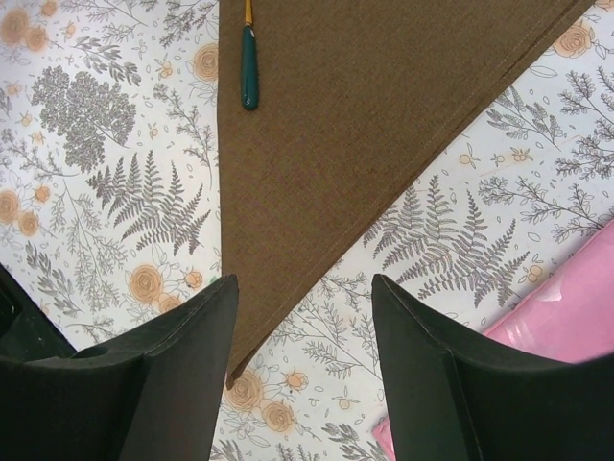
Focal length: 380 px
Can you see if the brown cloth napkin at <371, 84> is left of the fingertips? Return a boolean.
False
how far away is the brown cloth napkin at <371, 84> from the camera in this shot
(in metres)
0.337 m
